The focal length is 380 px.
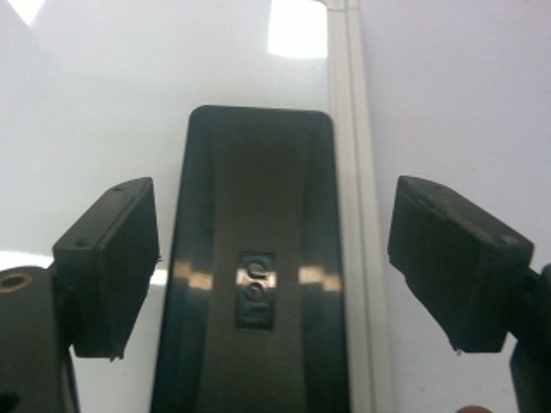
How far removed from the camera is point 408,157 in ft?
0.59

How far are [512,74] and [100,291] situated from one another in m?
0.23

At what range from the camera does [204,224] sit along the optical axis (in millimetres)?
113

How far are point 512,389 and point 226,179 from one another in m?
0.13

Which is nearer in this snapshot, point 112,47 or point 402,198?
point 402,198

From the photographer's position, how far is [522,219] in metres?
0.17

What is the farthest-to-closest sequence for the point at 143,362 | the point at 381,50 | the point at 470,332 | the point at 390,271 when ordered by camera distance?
the point at 381,50 > the point at 390,271 > the point at 143,362 > the point at 470,332

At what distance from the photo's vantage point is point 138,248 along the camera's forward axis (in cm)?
8.4

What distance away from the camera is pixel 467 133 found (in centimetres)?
19.0

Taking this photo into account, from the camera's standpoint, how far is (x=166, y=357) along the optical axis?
0.10m

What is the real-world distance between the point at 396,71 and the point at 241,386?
6.97 inches

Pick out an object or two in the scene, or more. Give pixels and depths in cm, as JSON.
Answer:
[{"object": "black eraser", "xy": [257, 172], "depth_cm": 12.2}]

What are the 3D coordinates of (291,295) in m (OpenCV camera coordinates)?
(0.004, 0.025, 0.106)

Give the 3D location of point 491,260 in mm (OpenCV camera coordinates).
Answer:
(39, 10, 71)

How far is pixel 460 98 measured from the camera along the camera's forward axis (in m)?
0.20

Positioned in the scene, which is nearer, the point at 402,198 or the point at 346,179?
the point at 402,198

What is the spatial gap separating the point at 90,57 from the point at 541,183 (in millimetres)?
227

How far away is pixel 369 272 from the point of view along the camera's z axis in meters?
0.14
